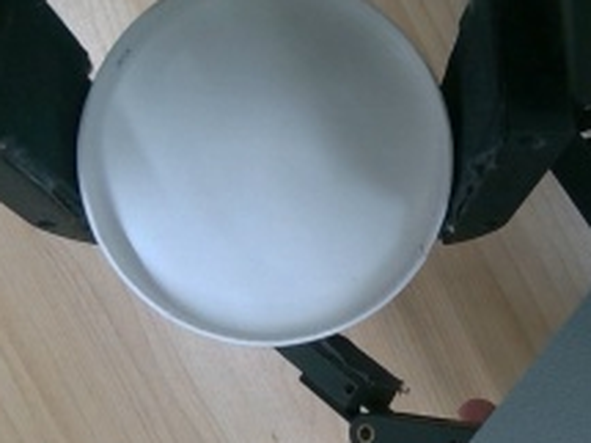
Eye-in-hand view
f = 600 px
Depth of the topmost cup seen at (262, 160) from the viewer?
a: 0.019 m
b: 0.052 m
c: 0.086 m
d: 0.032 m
c
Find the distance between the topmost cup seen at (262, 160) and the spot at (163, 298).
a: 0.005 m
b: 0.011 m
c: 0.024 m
c
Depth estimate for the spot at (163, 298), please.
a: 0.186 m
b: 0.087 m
b
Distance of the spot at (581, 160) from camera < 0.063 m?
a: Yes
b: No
b
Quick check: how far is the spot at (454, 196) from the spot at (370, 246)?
0.015 m.
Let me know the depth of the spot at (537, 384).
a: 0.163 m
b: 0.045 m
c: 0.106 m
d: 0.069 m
c
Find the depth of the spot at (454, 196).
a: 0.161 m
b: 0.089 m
b
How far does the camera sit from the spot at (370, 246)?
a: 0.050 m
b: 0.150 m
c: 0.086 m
c
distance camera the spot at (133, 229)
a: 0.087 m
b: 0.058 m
a
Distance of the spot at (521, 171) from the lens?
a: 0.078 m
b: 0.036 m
a
